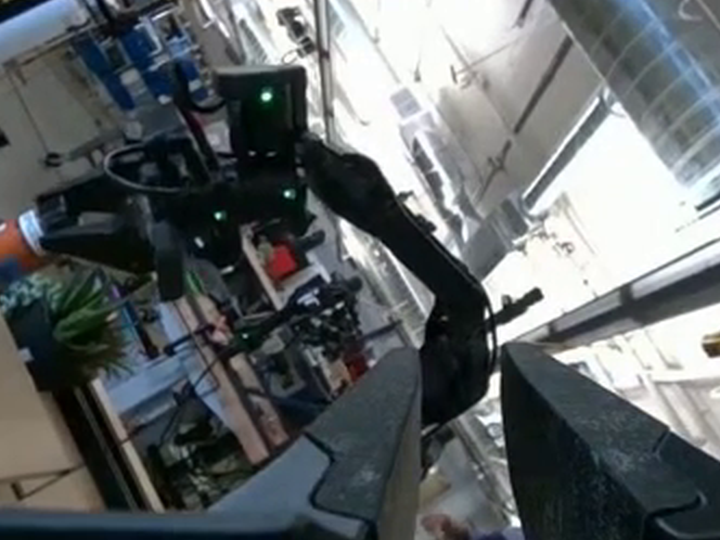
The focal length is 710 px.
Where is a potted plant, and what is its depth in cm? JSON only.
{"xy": [61, 311], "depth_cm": 66.8}
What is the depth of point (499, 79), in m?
3.469
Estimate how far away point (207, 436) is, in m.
2.790
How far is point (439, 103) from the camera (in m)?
4.142
